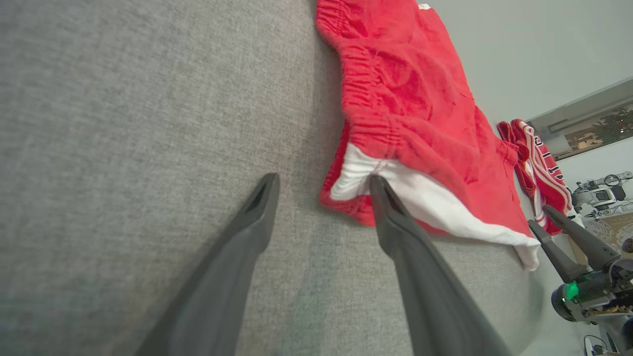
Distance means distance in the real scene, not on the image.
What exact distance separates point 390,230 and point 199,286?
0.189 feet

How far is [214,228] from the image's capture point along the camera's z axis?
0.253 feet

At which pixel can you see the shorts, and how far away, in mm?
[410, 99], 133 mm

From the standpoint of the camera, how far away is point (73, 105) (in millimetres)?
62

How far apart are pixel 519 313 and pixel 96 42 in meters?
0.361

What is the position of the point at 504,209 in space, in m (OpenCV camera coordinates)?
(0.187, 0.038, 0.233)

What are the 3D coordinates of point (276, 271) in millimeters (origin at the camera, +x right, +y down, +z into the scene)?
(-14, 36, 87)

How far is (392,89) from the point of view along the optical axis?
12.3 centimetres

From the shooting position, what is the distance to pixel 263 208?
0.081m

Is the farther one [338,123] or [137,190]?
[338,123]

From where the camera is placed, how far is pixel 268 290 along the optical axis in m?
0.084

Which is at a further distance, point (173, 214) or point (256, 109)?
point (256, 109)

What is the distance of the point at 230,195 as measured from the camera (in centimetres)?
8.3

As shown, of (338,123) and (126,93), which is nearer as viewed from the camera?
(126,93)

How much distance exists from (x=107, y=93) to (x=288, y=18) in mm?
94

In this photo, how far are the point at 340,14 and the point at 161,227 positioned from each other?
0.470 ft

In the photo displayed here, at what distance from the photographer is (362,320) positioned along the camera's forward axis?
106 mm

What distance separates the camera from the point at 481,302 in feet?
0.585
